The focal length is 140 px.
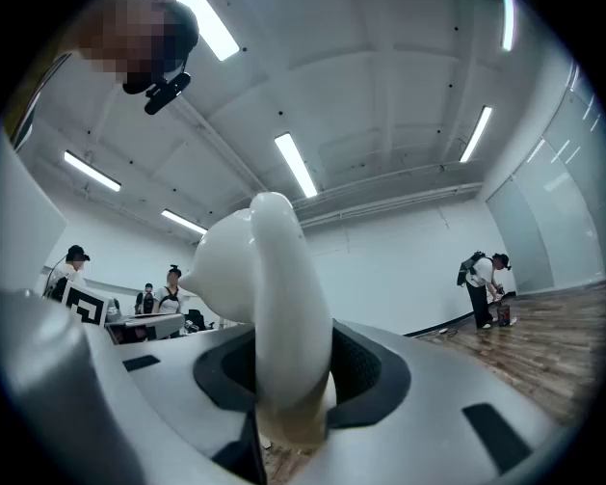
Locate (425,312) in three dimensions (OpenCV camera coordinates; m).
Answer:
(2.446, 1.404, 2.227)

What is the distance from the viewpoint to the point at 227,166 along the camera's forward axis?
2.174m

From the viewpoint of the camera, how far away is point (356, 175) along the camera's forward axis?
3.203m

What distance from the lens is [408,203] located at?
266.1cm

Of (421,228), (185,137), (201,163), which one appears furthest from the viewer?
(421,228)

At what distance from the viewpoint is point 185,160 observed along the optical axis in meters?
1.912

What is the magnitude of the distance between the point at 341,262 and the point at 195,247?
4.111 metres

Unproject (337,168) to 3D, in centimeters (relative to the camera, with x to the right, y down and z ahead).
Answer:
(74.8, -161.4, 293.1)

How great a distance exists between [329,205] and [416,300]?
9.338 ft

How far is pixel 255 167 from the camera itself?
8.336ft

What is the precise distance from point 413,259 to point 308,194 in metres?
2.514

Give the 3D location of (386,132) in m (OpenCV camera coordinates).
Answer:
(1.471, -1.950, 2.013)

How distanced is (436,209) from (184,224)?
5615mm

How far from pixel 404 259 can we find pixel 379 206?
1229mm

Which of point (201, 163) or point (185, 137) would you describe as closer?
point (185, 137)

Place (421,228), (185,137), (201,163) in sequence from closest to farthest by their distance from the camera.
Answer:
(185,137), (201,163), (421,228)

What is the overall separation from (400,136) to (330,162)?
1.543 m

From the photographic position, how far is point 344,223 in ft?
11.134

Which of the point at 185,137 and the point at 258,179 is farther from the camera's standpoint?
the point at 258,179

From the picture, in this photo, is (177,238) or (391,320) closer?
(391,320)

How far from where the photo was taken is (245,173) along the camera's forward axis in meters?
2.525

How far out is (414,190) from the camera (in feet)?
9.390

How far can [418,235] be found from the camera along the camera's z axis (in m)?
2.698
